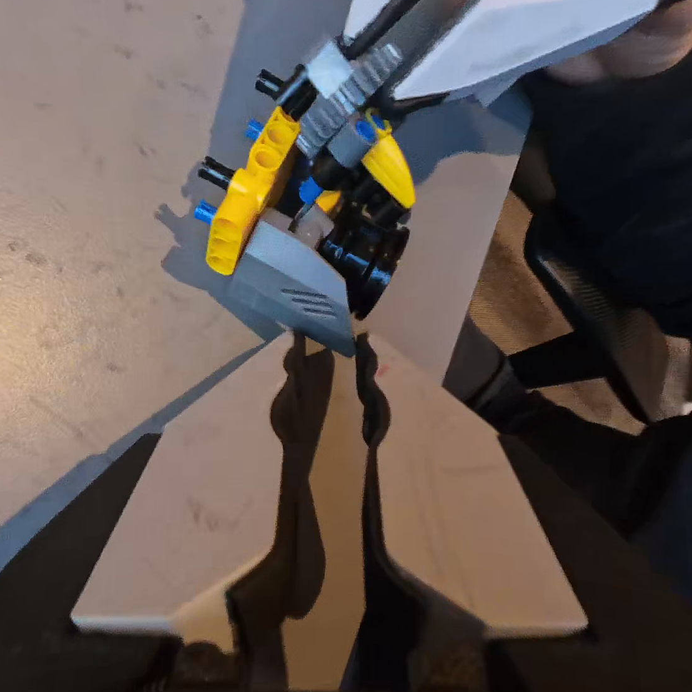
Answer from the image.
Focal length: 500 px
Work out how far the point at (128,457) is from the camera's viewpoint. Around 0.087 m.
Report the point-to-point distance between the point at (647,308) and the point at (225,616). Around 0.431 m.
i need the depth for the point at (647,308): Around 0.407 m.
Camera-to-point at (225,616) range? Around 0.064 m.
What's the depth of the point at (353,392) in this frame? Around 0.170 m.
